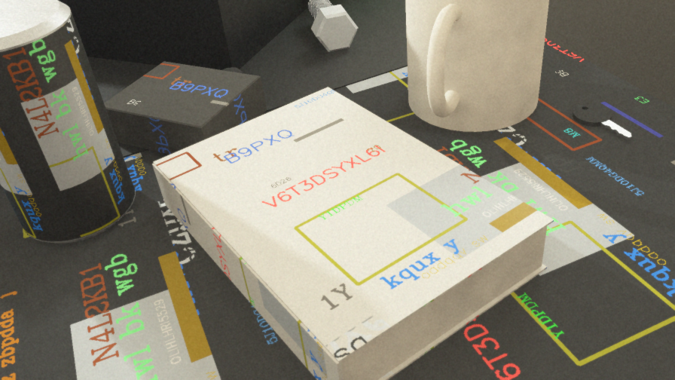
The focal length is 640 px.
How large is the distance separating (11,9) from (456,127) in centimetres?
26.4

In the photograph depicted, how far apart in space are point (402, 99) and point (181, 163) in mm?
173

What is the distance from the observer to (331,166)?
13.50 inches

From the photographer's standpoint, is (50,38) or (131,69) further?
(131,69)

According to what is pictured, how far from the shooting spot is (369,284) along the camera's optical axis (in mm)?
271

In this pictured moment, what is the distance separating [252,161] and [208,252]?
5.6 centimetres

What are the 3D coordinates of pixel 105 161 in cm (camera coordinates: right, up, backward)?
(-12.7, 1.5, -34.9)

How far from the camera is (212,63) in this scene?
1.678 ft

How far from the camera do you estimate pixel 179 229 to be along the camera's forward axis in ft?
1.186

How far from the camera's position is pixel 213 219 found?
0.316m

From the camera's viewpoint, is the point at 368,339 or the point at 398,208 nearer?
the point at 368,339

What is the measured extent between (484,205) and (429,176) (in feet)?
0.114

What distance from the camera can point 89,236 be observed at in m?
0.358

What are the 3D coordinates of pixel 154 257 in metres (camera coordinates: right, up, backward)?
(-0.099, -0.036, -0.344)

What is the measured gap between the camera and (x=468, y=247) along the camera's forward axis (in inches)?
11.14

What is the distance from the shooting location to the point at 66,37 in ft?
1.019

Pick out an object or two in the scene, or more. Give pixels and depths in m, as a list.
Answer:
- box (183, 106): 0.415 m
- key (598, 118): 0.406 m
- can (56, 128): 0.319 m
- bolt (331, 25): 0.512 m

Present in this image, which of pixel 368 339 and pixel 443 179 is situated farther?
pixel 443 179
